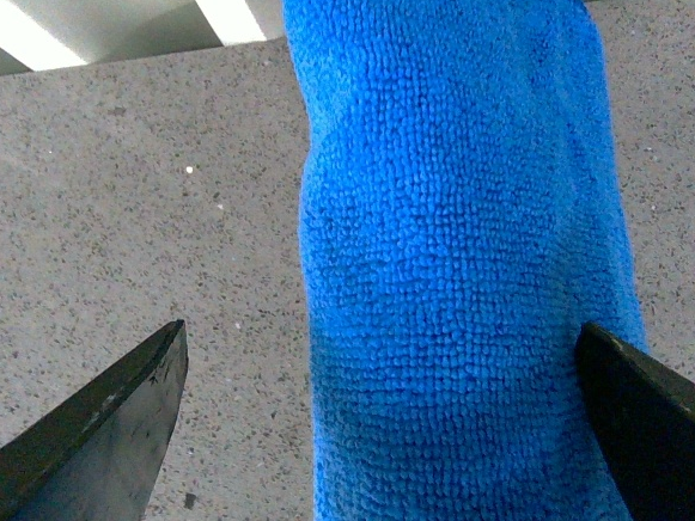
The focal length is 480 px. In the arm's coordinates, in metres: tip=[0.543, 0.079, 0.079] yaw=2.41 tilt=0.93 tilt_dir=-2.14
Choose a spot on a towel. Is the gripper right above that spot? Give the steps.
Towel: pixel (464, 233)
Where the gripper would land: (374, 341)
Gap right in the image: about 0.019 m
Gap up in the image: about 0.016 m
Image right, in the arm's axes = (cos(yaw), sin(yaw)) = (cos(2.41), sin(2.41)) = (-0.744, 0.668)
Image up, in the arm's axes = (-sin(yaw), cos(yaw)) = (-0.668, -0.744)
Move = gap right * image right + gap up * image up = 0.019 * (-0.744, 0.668) + 0.016 * (-0.668, -0.744) = (-0.025, 0.001) m
New position = tip + move = (0.543, 0.079) + (-0.025, 0.001) = (0.518, 0.080) m
Distance to move = sqrt((-0.025)^2 + 0.001^2) = 0.025 m
Lined up (within 0.02 m)? 0.025 >= 0.02, so no
